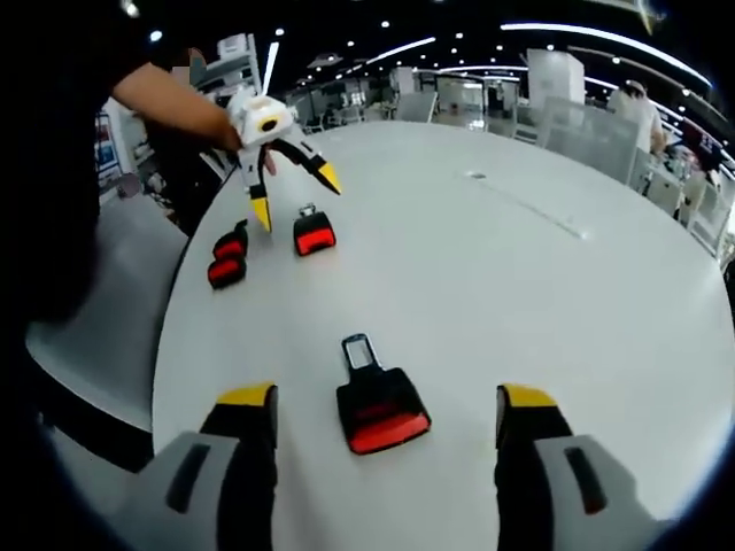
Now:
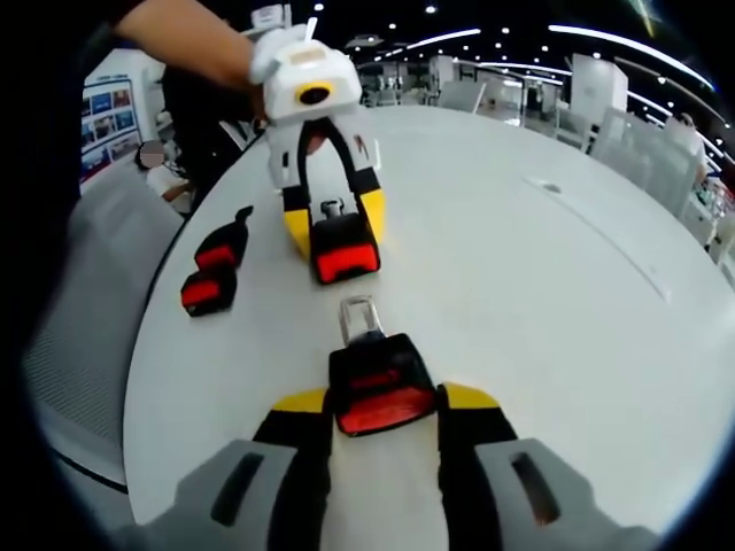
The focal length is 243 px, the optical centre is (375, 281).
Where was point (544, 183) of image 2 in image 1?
[472, 173]
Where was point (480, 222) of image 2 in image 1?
[411, 207]
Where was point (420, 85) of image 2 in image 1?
[382, 99]
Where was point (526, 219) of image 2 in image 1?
[448, 201]
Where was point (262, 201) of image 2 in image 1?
[253, 215]
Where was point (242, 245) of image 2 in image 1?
[245, 244]
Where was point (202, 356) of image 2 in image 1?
[226, 309]
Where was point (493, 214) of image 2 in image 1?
[422, 201]
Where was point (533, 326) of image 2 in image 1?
[441, 259]
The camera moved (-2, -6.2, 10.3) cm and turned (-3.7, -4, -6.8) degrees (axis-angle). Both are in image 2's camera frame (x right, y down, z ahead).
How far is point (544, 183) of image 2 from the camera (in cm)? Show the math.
Same point in image 1: (472, 173)
Lens distortion: too large to triangulate
Depth ≈ 31.8 cm
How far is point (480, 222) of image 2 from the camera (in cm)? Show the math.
Same point in image 1: (411, 207)
Lens distortion: too large to triangulate
Depth ≈ 23.7 cm
